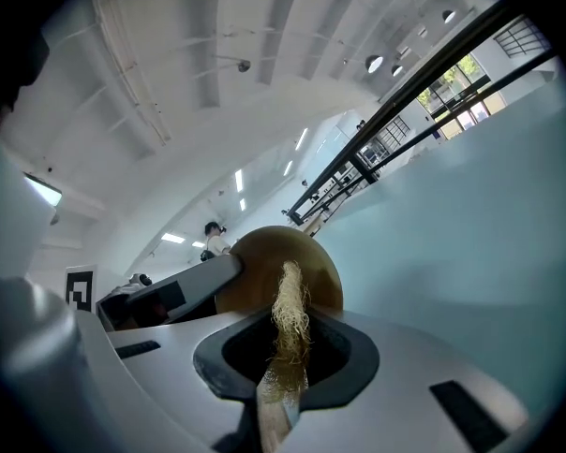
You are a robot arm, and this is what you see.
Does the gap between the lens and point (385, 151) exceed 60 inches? yes
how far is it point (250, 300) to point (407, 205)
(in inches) 15.4 inches
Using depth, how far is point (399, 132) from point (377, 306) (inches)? 226.4 inches
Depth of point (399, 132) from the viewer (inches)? 129.6 inches
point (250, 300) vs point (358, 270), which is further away point (358, 270)
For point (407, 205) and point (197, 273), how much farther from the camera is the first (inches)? 6.8 inches
